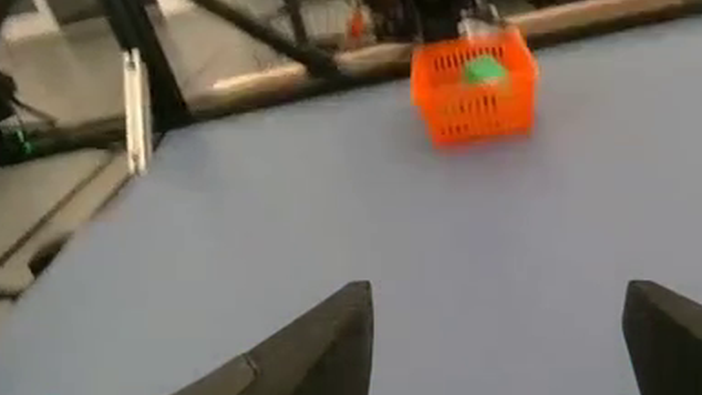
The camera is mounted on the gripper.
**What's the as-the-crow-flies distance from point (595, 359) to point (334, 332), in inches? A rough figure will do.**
9

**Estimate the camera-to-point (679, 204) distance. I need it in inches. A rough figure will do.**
14

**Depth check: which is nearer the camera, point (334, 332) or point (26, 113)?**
point (334, 332)

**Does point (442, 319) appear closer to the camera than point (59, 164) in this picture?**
Yes.

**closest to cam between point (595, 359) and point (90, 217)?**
point (595, 359)

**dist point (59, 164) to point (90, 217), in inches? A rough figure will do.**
11

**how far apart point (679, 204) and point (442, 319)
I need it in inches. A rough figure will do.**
7

